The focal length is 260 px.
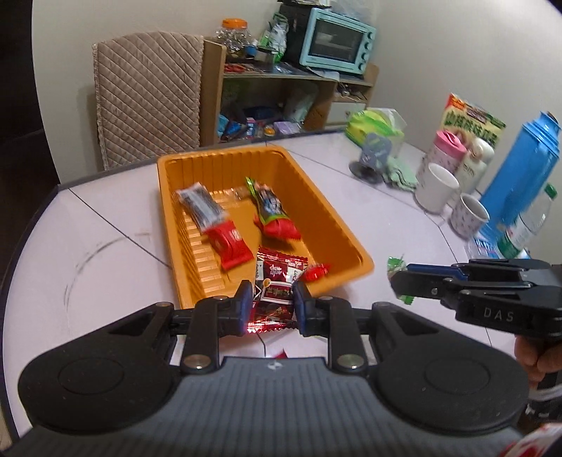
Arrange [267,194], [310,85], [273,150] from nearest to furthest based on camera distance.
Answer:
[267,194] < [273,150] < [310,85]

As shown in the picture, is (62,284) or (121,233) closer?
(62,284)

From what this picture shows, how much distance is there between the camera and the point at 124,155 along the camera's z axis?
36.39 inches

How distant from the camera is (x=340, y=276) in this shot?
0.886ft

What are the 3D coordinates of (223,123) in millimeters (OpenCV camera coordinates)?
(-213, -410, 1026)

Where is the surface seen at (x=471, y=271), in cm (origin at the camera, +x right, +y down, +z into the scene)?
(16.4, 4.1, 17.1)

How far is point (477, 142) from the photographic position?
44.9cm

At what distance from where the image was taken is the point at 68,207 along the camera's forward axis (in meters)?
0.34

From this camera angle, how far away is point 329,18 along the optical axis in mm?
890

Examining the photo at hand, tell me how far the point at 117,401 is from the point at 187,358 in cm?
2.4

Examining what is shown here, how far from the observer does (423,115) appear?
1.07 metres

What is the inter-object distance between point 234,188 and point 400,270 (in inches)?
12.11

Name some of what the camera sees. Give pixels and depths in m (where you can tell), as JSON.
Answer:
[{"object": "water bottle", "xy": [527, 225]}, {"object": "blue flask", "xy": [523, 168]}, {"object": "blue oven", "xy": [337, 44], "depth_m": 1.054}, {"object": "orange tray", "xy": [346, 242], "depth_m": 0.316}, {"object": "small red candy", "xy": [318, 271]}, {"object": "white table", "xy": [105, 218], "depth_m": 0.346}]

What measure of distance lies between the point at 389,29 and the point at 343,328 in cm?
150.9

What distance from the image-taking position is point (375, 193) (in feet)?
1.71

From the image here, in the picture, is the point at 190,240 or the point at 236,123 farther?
the point at 236,123

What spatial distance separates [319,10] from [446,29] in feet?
2.00

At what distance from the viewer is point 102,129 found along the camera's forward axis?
2.616 feet
